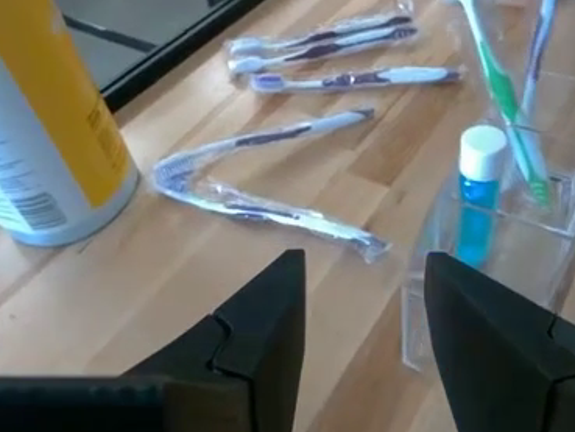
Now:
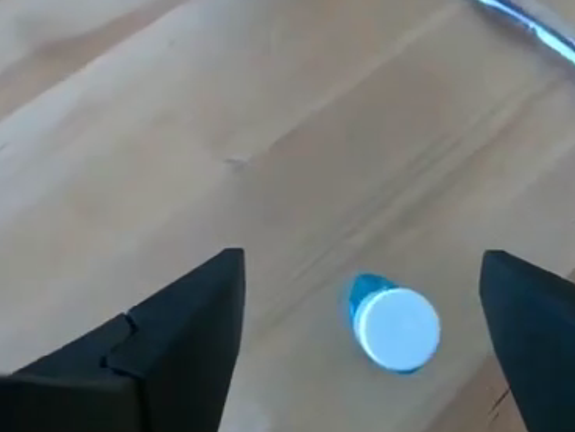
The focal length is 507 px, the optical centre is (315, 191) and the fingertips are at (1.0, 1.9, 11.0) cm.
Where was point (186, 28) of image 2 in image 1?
[24, 304]
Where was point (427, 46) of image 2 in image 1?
[200, 253]
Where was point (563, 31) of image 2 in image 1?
[291, 211]
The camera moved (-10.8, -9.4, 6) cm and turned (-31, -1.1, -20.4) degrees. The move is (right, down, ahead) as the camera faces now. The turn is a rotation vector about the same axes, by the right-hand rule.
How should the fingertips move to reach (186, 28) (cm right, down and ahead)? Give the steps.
In image 1: (24, 304)
Lens distortion: small
Without the rotation = (24, 304) rotated by (31, 1.1, 20.4) degrees = (42, -91)
Shift in x = 42 - 186 = -144 px
Pixels from centre = 42 - 315 = -273 px
Depth = (focal length · move right - pixels from centre · move ahead) / shift = (507 · (-10.8) - (-273) · 6) / (-144) = (-5475.6 - (-1638)) / (-144) = -3837.6 / (-144) = 26.6 cm
Right of the camera = (x - centre x) · depth / focal length = (186 - 315) · 26.6 / 507 = -6.8 cm
Down from the camera = (y - centre y) · depth / focal length = (28 - 191) · 26.6 / 507 = -8.6 cm
Offset = (right, down, depth) - fingertips = (-6.8, -8.6, 26.6) - (1.0, 1.9, 11.0) = (-7.8, -10.5, 15.6) cm
Between the fingers? no
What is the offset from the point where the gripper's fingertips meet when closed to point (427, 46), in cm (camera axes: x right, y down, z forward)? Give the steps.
In image 1: (200, 253)
Lens distortion: small
Without the rotation = (200, 253) rotated by (31, 1.1, 20.4) degrees = (235, -78)
Shift in x = 235 - 427 = -192 px
Pixels from centre = 235 - 315 = -80 px
Depth = (focal length · move right - pixels from centre · move ahead) / shift = (507 · (-10.8) - (-80) · 6) / (-192) = (-5475.6 - (-480)) / (-192) = -4995.6 / (-192) = 26.0 cm
Right of the camera = (x - centre x) · depth / focal length = (427 - 315) · 26.0 / 507 = 5.7 cm
Down from the camera = (y - centre y) · depth / focal length = (46 - 191) · 26.0 / 507 = -7.4 cm
Offset = (right, down, depth) - fingertips = (5.7, -7.4, 26.0) - (1.0, 1.9, 11.0) = (4.7, -9.3, 15.0) cm
Between the fingers? no
